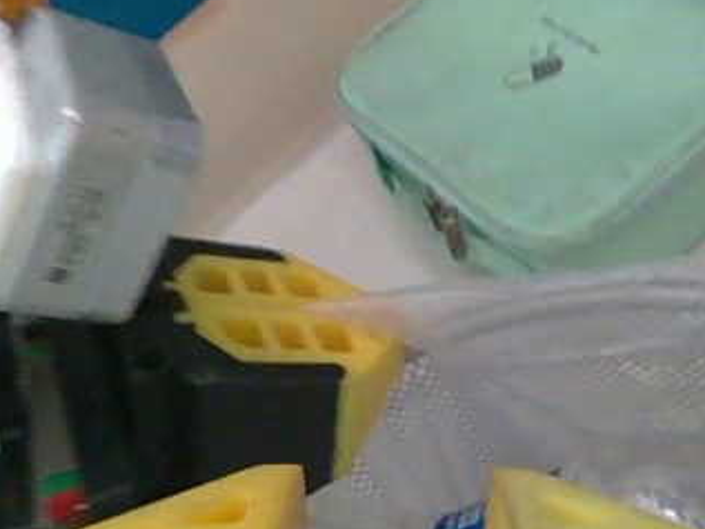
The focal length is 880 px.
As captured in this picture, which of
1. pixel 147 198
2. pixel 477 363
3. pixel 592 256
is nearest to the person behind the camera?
pixel 147 198

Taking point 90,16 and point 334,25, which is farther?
point 334,25

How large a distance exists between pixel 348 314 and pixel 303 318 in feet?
0.037

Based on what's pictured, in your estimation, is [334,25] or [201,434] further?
[334,25]

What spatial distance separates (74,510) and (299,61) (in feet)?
2.058

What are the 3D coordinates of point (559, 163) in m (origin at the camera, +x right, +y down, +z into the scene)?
(0.120, -0.059, 0.498)

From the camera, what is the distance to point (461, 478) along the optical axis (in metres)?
0.266

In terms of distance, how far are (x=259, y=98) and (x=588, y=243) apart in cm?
36.3

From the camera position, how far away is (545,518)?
0.080m

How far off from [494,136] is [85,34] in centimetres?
40.5

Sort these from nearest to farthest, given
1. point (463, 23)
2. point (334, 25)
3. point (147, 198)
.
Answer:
point (147, 198), point (463, 23), point (334, 25)

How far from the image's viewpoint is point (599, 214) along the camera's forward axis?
466 mm

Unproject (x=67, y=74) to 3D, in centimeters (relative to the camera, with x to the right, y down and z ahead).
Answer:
(-4.5, -3.0, 13.8)

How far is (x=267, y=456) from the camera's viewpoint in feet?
0.665

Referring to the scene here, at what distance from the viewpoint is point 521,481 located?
8.9 cm

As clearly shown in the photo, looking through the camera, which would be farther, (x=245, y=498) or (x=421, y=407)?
(x=421, y=407)

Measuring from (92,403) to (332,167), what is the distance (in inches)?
21.15

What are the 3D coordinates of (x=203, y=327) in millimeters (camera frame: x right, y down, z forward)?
(-33, 14, 196)

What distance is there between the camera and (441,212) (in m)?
0.531

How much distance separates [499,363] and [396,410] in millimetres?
32

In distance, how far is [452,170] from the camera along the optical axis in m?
0.528

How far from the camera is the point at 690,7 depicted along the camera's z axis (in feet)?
1.723

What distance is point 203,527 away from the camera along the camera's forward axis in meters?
0.079
